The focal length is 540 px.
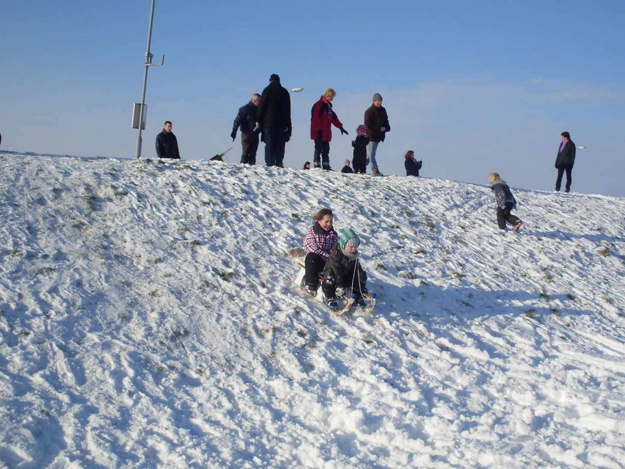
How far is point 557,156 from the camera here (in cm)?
1852

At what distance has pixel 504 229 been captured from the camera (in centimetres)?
1252

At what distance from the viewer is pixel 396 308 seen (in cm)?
838

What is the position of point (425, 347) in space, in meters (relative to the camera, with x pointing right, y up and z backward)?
(1.57, -1.56, -7.45)

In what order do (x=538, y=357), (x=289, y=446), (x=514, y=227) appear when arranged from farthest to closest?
(x=514, y=227) → (x=538, y=357) → (x=289, y=446)

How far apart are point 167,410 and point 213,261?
329 centimetres

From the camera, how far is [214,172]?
11.9 metres

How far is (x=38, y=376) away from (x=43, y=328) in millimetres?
808

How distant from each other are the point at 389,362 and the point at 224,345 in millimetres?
2112

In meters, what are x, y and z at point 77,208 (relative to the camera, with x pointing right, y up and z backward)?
(-3.85, 0.42, -8.99)

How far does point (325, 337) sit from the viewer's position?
728cm

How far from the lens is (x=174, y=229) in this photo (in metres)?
9.14

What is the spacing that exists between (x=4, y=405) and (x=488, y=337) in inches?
244

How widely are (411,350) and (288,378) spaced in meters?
1.91

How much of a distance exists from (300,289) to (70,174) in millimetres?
4958

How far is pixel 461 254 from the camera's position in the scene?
10.8m

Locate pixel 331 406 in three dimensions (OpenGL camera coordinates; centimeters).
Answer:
(21, -187, -592)

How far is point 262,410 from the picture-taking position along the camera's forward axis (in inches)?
225

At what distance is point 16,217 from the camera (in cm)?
831

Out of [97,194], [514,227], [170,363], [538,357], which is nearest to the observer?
[170,363]

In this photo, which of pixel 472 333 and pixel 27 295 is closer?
pixel 27 295

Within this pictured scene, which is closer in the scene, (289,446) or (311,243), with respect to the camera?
(289,446)

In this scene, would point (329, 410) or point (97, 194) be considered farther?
point (97, 194)
